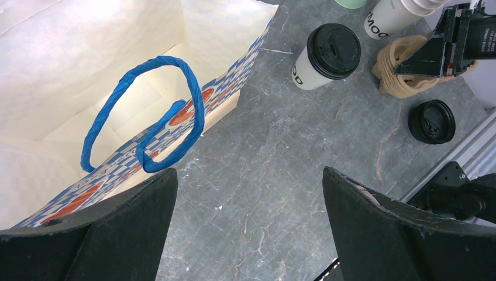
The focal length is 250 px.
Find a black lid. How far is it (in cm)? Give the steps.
Position in the image: (333, 44)
Edge pixels: (314, 30), (353, 70)
Size in the image = sqrt((353 - 314)^2 + (70 - 30)^2) = 56 px
True size: about 8.6 cm
Distance = focal length * true size / size in the image = 250 * 8.6 / 56 = 38.4 cm
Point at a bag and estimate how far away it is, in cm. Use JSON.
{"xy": [75, 43], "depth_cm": 25.1}
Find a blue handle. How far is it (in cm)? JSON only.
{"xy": [152, 167], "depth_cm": 12.4}
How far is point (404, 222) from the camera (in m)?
0.070
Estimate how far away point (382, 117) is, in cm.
53.0
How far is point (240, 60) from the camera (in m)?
0.190
